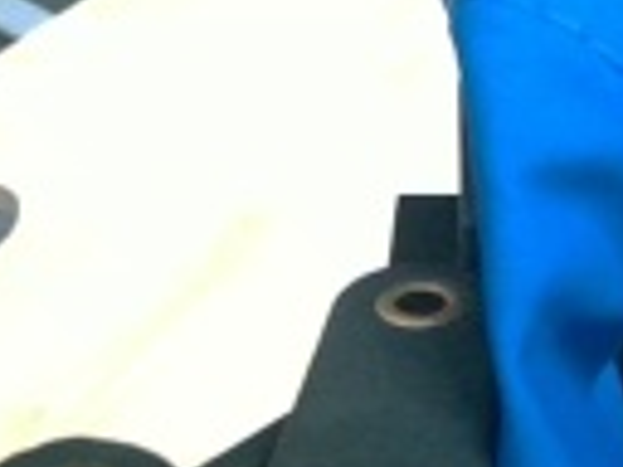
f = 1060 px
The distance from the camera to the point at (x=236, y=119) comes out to 49 centimeters.
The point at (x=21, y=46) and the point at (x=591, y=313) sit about 52 centimeters from each other.
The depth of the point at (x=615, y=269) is 7 centimeters.
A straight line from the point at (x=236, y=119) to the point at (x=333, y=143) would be 5 centimeters long.
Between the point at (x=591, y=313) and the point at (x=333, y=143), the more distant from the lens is the point at (x=333, y=143).
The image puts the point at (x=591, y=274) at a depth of 7 centimeters.
